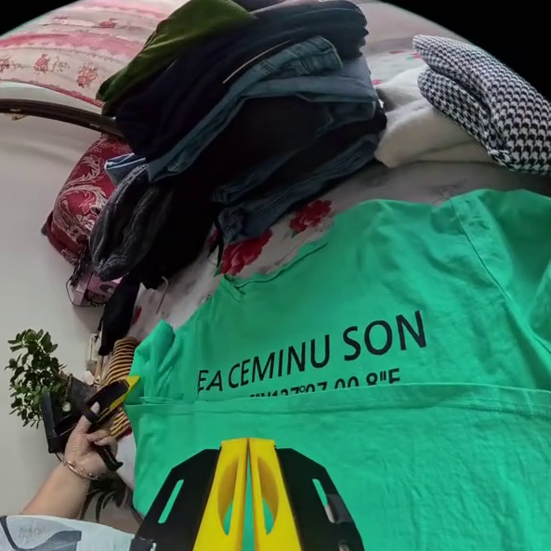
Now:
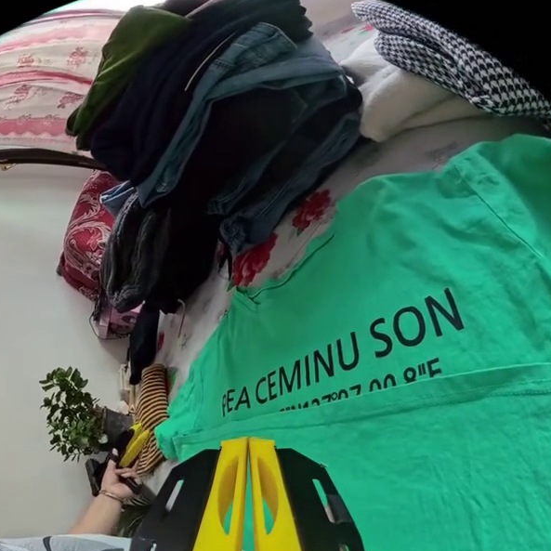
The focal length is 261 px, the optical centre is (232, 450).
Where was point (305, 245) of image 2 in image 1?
[297, 248]
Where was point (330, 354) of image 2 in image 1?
[303, 351]
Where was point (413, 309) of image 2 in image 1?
[384, 323]
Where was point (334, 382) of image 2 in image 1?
[303, 376]
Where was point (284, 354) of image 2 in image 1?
[261, 345]
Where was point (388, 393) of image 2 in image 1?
[351, 392]
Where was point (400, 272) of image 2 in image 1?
[378, 289]
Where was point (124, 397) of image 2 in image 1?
[90, 367]
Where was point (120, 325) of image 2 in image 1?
[96, 293]
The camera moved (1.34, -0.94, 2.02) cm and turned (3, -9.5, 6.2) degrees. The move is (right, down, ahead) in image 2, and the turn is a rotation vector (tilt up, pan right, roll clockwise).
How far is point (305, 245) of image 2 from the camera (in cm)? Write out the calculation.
In image 1: (297, 248)
Lens distortion: too large to triangulate
Depth by eye ≈ 27.5 cm
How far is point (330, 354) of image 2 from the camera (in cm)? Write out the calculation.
In image 1: (303, 351)
Lens distortion: too large to triangulate
Depth by eye ≈ 23.8 cm
